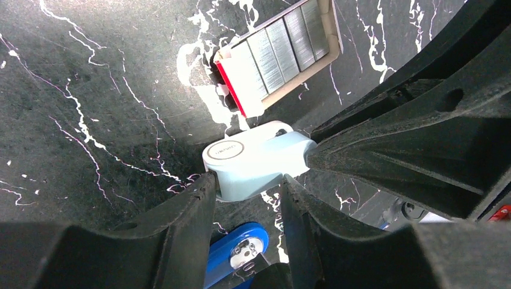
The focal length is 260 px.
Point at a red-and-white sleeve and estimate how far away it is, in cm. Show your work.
Position in the image: (283, 51)
Opposite edges: (266, 21), (301, 83)
Size in pixels = sqrt((301 - 266)**2 + (83 - 21)**2) = 71 px
Actual size ~ 4.1 cm
Depth = focal length * actual size / size in pixels = 260 * 4.1 / 71 = 15.0 cm
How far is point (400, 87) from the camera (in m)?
0.120
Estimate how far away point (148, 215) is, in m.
0.086
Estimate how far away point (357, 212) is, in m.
0.275
